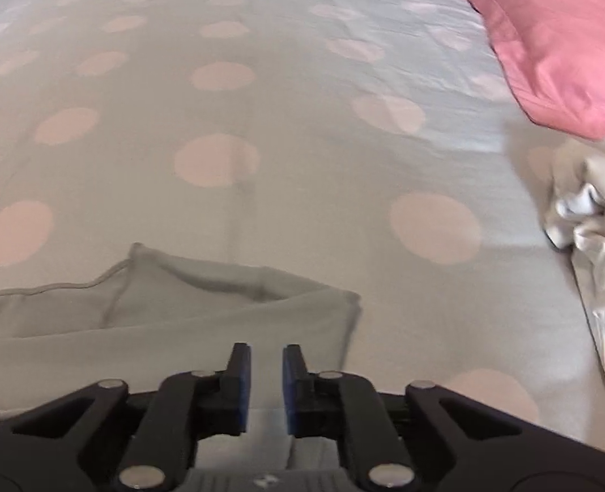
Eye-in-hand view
**Question:** Which lies at a shorter distance from the camera: the point at 524,224 or the point at 427,441?
**Answer:** the point at 427,441

**Question:** What distance separates the point at 151,242 from the camera, in millimeters?
**Answer:** 286mm

**Question:** Quick one: depth of the point at 28,0, in millimeters?
**Answer:** 744mm

**Question:** How far away from the viewer does the point at 152,229 sit, in millimeters?
**Answer:** 294mm

**Question:** Which is nearer in depth, the point at 55,384 or the point at 319,165?
**Answer:** the point at 55,384

**Question:** how far is the point at 524,224 from the point at 55,384 in real life
Give it in millimeters.
**Answer:** 358mm

